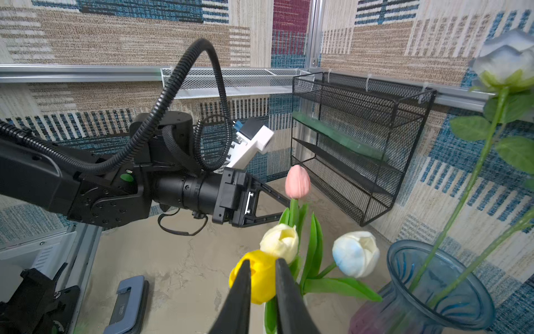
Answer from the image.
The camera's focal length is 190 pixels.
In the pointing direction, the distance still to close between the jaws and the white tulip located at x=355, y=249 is 5.1 cm.
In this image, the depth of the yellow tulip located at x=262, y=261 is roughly 13.6 cm.
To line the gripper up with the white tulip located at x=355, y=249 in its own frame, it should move 7.7 cm right and 4.3 cm down.
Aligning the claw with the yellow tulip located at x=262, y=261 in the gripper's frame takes 0.2 cm left and 3.1 cm down.
